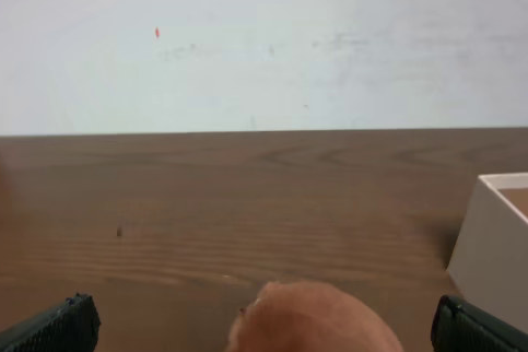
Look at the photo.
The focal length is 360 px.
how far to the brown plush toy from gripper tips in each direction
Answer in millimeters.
Head 27 mm to the right, 83 mm down and 65 mm forward.

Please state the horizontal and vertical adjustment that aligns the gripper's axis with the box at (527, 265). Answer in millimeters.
The alignment correction needed for the box at (527, 265) in the gripper frame is 175 mm to the right and 74 mm down.

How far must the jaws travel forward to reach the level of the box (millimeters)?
114 mm more.

